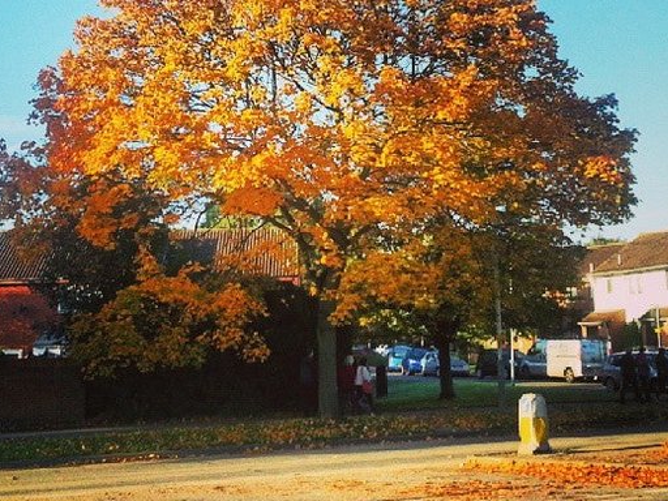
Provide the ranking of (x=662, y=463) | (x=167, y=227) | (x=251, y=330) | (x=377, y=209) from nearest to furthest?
(x=662, y=463) → (x=377, y=209) → (x=167, y=227) → (x=251, y=330)

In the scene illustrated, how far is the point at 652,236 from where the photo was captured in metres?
70.8

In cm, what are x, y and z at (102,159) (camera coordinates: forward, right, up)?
(2065, -507, 198)

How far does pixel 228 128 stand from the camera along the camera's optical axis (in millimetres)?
20262

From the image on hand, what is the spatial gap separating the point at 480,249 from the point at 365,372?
670cm

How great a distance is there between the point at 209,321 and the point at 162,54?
31.7 feet

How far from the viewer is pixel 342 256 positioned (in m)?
22.3

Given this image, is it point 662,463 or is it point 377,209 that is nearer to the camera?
point 662,463

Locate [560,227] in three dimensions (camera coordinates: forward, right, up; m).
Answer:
(24.69, 5.88, 0.59)

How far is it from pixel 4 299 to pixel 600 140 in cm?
3443

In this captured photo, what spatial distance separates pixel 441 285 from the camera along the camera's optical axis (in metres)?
24.0

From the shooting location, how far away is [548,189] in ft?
77.1

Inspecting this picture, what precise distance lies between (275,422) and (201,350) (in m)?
3.16

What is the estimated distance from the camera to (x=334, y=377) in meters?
25.0

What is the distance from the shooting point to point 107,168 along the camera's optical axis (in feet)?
69.9

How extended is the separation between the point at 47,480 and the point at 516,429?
37.4ft

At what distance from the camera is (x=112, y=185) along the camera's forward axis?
900 inches

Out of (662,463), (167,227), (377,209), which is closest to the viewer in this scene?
(662,463)

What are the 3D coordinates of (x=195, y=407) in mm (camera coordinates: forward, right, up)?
(31303, -4602, -5208)

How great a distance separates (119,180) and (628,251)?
54.7 m

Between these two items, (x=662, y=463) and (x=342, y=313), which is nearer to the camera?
(x=662, y=463)

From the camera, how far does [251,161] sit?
64.0ft

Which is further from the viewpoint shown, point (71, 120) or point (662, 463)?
point (71, 120)
